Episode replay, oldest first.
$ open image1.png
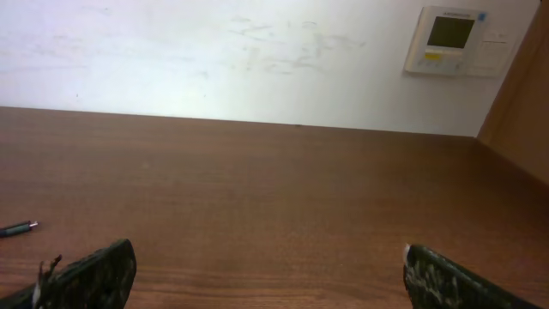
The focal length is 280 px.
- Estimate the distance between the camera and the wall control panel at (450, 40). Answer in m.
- 0.553 metres
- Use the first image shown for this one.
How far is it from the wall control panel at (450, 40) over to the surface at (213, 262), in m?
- 0.602 metres
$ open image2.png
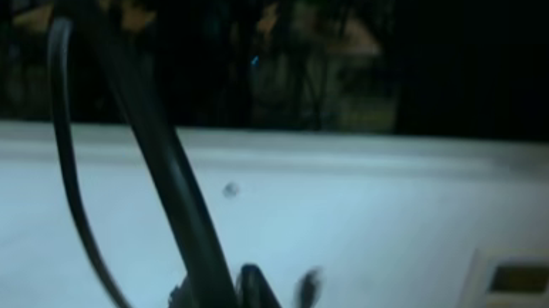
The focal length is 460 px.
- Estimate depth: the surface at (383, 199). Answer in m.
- 0.622 metres
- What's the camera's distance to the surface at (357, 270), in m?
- 0.676 metres
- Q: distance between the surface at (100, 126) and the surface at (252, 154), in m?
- 0.199 metres
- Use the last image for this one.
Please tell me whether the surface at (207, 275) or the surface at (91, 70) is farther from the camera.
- the surface at (91, 70)
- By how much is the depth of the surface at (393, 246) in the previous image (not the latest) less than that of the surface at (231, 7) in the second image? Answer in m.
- 0.198 metres
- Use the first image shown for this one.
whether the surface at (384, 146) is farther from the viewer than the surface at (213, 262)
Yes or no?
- yes
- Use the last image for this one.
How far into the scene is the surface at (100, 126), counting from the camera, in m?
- 0.574 metres
